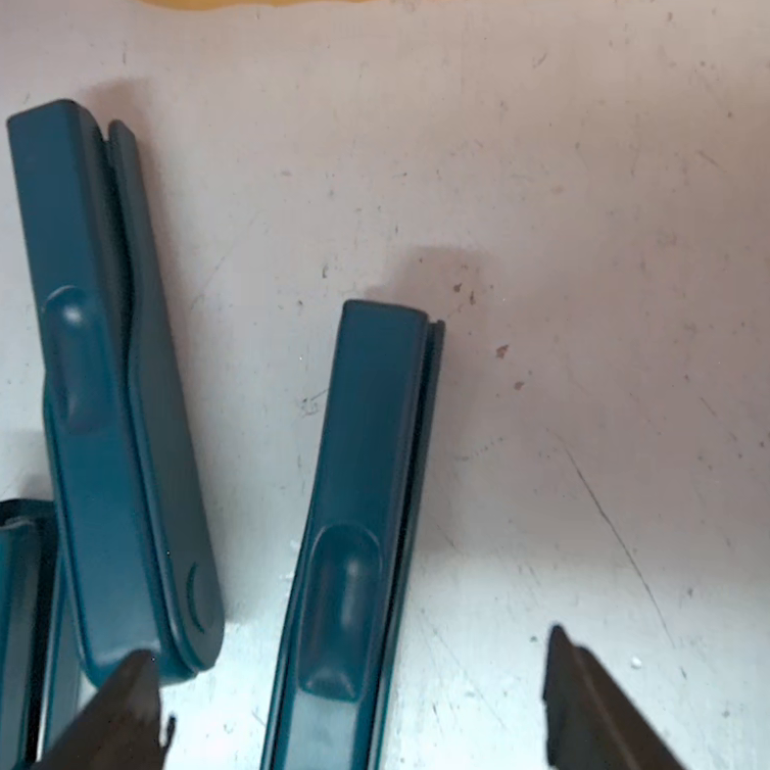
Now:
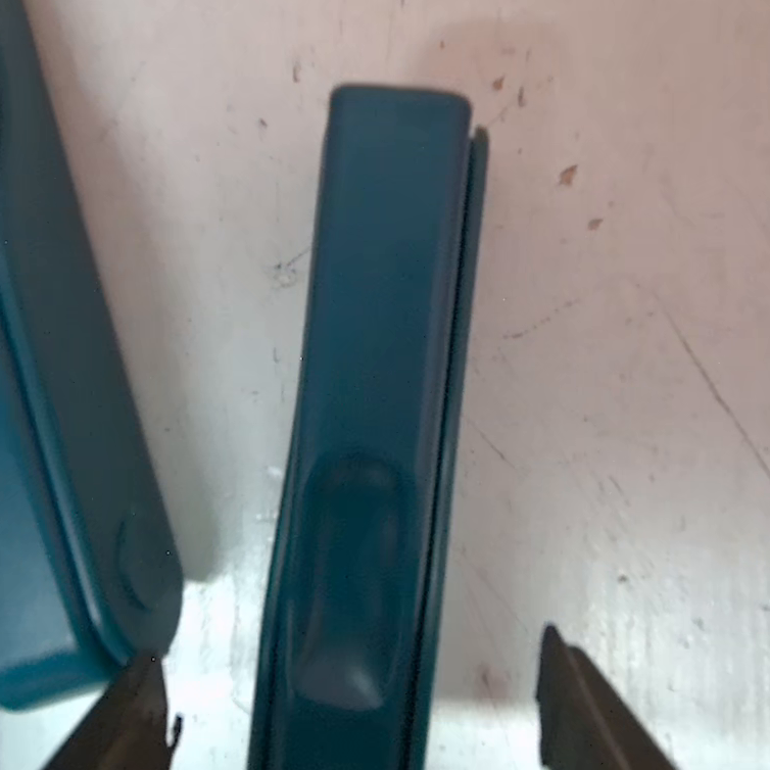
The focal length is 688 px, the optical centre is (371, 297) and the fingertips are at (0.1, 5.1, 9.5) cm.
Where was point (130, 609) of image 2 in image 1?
[194, 628]
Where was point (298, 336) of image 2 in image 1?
[315, 450]
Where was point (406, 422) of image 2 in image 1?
[380, 512]
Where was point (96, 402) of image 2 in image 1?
[180, 487]
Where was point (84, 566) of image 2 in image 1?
[169, 595]
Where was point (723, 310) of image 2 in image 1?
[604, 450]
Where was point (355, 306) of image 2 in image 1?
[351, 436]
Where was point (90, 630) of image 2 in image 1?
[170, 639]
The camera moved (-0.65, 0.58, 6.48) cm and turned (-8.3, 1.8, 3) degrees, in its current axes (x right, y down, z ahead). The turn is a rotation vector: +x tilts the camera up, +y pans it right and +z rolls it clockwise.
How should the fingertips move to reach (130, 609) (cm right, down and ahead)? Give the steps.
Same point in image 1: (194, 628)
Lens distortion: small, but non-square pixels can throw off triangulation
Depth ≈ 11.4 cm
Right of the camera ≈ -4.0 cm
Down from the camera ≈ 4.8 cm
From the fingertips = (right, down, depth) - fingertips = (-4.0, 4.8, 11.4) - (0.1, 5.1, 9.5) = (-4.1, -0.3, 1.9) cm
If I closed now, would that point be between the fingertips? no
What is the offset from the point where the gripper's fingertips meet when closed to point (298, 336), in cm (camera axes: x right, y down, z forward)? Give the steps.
Same point in image 1: (315, 450)
Lens distortion: small, but non-square pixels can throw off triangulation
Depth ≈ 13.4 cm
Right of the camera = (x - centre x) · depth / focal length = (298 - 371) · 13.4 / 688 = -1.4 cm
Down from the camera = (y - centre y) · depth / focal length = (336 - 297) · 13.4 / 688 = 0.8 cm
From the fingertips = (right, down, depth) - fingertips = (-1.4, 0.8, 13.4) - (0.1, 5.1, 9.5) = (-1.5, -4.3, 3.9) cm
If I closed now, would that point be between the fingertips? no
